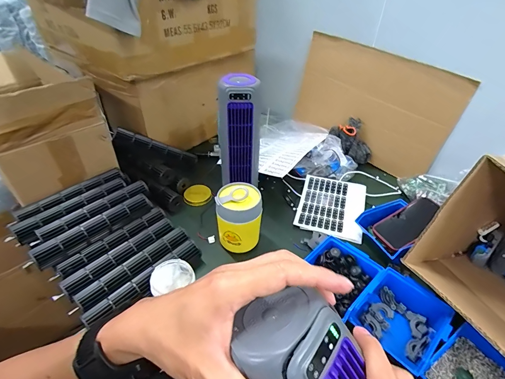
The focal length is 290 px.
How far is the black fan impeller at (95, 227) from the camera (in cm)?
60.2
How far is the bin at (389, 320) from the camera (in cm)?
48.6
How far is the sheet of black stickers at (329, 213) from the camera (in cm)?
73.6
